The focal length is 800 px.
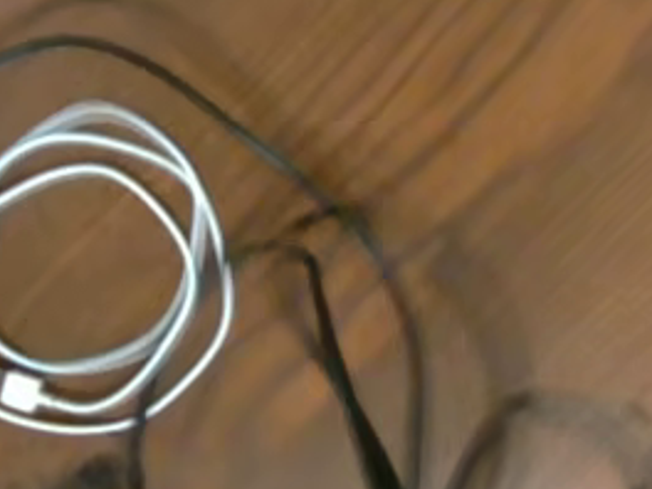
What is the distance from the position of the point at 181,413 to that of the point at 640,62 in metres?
0.249

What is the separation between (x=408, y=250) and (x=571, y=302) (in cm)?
7.2

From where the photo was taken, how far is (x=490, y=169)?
1.120 feet

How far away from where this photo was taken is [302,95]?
0.353 meters

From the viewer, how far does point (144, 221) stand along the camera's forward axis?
356 millimetres

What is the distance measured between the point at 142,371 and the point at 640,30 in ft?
0.857

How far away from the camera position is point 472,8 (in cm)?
34.8

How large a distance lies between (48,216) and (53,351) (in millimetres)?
60

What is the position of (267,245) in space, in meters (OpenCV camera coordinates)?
(-0.024, 0.001, 0.349)

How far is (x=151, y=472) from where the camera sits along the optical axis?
347mm

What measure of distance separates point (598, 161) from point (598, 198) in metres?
0.016

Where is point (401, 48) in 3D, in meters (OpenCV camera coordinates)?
(0.034, -0.086, 0.350)

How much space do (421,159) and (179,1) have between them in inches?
5.11

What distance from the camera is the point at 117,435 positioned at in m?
0.350

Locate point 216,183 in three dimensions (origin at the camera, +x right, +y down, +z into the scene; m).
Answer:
(-0.047, -0.026, 0.354)

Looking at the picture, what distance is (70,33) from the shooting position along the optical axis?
0.367 metres

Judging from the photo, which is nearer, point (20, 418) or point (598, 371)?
point (598, 371)

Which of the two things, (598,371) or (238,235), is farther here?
(238,235)

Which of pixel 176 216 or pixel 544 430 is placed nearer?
pixel 544 430

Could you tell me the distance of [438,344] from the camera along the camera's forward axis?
338 millimetres

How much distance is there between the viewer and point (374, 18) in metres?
0.353
